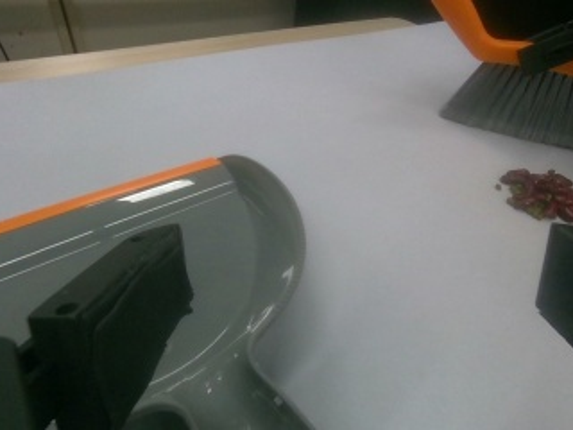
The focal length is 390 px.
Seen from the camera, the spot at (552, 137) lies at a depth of 34 cm.
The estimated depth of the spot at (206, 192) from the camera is 24 cm.
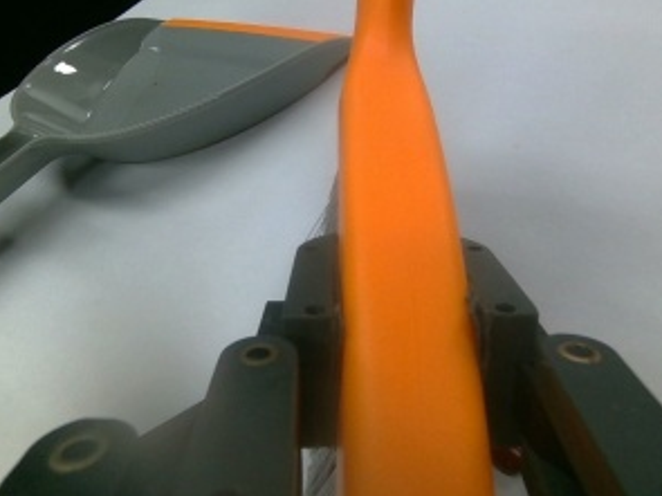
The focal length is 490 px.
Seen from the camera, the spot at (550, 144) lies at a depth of 18 cm.
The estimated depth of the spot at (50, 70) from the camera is 30 cm.
